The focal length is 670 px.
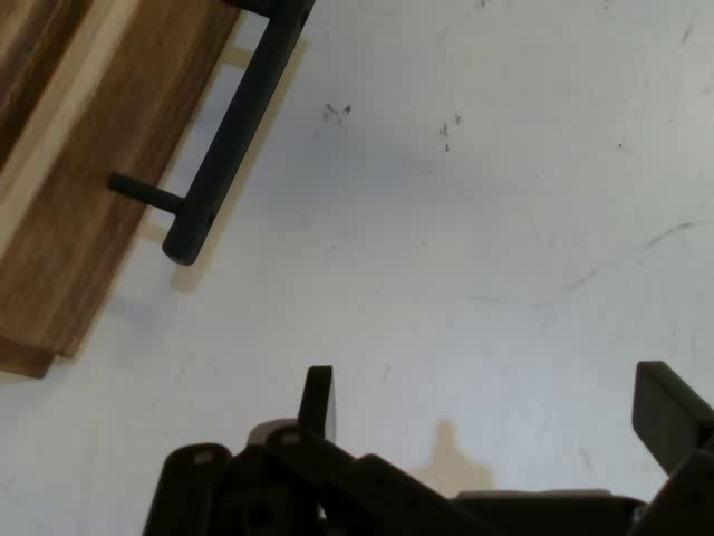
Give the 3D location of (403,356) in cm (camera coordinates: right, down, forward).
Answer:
(2.6, 5.2, 39.1)

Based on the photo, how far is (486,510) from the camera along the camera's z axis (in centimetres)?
10.9

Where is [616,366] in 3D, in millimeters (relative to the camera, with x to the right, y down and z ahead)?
(147, 57, 386)

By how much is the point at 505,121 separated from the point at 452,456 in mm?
208

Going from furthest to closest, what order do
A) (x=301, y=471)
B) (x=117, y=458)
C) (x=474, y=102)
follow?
(x=474, y=102), (x=117, y=458), (x=301, y=471)

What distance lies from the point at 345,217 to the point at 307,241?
0.028m

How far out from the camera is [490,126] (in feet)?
1.400

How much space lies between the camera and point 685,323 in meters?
0.391

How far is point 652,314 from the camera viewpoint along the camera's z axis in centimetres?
39.3

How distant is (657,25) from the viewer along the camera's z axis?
1.451ft

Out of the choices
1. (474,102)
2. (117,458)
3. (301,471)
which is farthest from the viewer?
(474,102)

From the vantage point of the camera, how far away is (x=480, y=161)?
0.421 metres

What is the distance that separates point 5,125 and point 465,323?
256 millimetres

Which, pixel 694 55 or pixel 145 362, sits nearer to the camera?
pixel 145 362

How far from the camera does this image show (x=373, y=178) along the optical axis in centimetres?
42.0

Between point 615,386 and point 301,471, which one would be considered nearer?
point 301,471

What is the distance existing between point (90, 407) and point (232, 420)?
8.2cm

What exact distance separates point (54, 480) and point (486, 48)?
1.208 feet

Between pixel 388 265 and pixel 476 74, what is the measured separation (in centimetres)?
14.0

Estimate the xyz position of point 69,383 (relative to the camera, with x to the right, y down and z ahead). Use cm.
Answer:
(-16.6, 6.7, 39.2)

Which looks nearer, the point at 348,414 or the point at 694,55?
the point at 348,414

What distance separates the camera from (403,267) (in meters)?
0.404

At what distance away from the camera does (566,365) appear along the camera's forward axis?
387 millimetres
